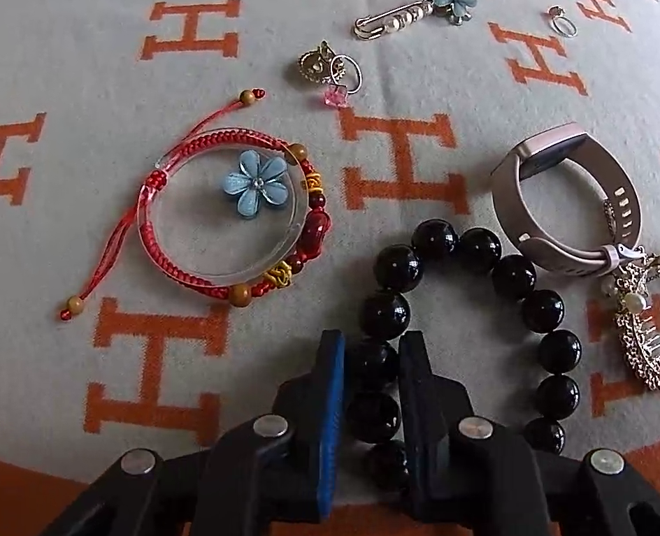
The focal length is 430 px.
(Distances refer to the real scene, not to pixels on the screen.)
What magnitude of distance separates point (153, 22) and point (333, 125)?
10.9cm

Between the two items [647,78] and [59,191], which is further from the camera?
[647,78]

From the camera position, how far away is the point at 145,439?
117mm

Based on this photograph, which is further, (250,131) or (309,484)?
(250,131)

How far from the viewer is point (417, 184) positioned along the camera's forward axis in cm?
15.2

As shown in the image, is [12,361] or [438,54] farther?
[438,54]

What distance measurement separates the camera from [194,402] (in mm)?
122

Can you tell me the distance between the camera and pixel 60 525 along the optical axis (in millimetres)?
53

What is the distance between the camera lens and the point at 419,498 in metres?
0.07

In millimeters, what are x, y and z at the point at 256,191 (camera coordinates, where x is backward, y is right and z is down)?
(-135, -24, -24)

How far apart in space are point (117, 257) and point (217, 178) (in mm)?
45

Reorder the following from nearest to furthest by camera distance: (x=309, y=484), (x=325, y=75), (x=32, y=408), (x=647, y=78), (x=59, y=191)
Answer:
(x=309, y=484) → (x=32, y=408) → (x=59, y=191) → (x=325, y=75) → (x=647, y=78)

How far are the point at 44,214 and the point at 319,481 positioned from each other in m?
0.14

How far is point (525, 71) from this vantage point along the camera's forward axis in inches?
7.03

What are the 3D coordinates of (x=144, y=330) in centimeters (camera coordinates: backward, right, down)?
(-12.7, -5.9, 2.0)

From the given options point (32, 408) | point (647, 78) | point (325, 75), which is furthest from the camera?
point (647, 78)

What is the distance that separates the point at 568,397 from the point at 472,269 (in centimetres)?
5.5

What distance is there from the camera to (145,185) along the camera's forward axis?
5.35 inches

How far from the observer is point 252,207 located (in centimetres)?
13.4

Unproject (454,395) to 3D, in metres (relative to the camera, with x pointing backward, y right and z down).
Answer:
(-0.092, 0.028, 0.030)

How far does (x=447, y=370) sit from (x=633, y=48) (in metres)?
0.25

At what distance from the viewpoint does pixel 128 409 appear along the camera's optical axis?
0.12m

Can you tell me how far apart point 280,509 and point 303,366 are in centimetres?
6.1
